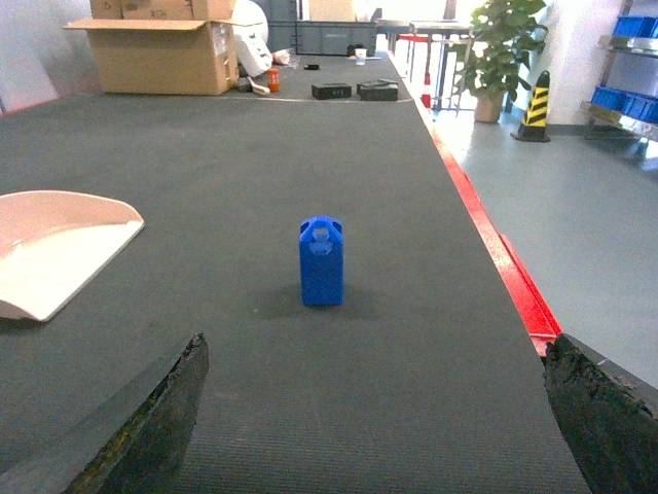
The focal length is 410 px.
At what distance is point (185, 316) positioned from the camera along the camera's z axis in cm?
43.6

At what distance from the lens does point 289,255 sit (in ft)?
1.790

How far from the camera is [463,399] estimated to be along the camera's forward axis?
346mm

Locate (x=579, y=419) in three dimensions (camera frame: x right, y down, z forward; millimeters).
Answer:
(51, 35, 86)

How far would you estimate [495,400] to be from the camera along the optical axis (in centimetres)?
34.6

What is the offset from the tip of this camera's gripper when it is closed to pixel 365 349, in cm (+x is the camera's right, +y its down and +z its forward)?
(1.8, 6.8, 29.3)

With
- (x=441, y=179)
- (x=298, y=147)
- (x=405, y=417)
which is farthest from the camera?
(x=298, y=147)

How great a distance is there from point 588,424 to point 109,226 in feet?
2.112

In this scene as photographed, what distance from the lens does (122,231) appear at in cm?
58.2

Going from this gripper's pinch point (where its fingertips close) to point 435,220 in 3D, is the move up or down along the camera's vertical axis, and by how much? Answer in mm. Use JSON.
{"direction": "up", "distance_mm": 76}

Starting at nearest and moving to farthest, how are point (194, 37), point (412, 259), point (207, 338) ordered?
point (207, 338) < point (412, 259) < point (194, 37)

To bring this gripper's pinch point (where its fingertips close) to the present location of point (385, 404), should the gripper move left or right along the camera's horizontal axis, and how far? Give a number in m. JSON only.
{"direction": "right", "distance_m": 0.031}

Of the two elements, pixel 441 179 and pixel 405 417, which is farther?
pixel 441 179

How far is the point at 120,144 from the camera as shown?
0.977m

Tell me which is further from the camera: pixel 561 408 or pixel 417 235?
pixel 417 235

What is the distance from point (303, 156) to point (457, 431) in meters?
0.712

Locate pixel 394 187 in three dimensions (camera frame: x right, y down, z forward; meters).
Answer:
(0.107, -0.125, 0.770)

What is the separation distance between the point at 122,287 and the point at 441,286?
37.5 cm

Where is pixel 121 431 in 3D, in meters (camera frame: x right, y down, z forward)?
(-0.035, 0.029, 0.067)

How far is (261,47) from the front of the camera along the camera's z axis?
6.547ft

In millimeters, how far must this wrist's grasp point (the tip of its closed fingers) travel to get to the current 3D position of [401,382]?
279

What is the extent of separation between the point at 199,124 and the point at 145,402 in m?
1.199

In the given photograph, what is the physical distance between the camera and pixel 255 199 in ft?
2.347

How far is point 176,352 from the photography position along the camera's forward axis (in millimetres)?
87

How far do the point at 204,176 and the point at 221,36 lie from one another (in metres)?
0.959

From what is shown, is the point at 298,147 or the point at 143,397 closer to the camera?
the point at 143,397

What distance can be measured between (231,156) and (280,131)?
0.753 feet
